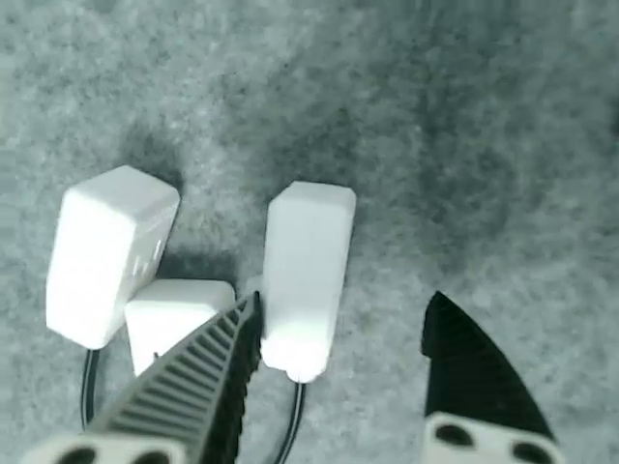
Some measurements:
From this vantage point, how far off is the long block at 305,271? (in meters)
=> 0.124 meters
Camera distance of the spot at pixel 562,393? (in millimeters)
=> 162 millimeters
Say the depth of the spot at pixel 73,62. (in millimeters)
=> 144 millimeters
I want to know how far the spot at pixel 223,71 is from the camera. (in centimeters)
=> 13.8 centimeters
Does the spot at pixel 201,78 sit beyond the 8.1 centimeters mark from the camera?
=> yes
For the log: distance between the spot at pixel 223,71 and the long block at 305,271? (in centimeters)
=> 6.8 centimeters
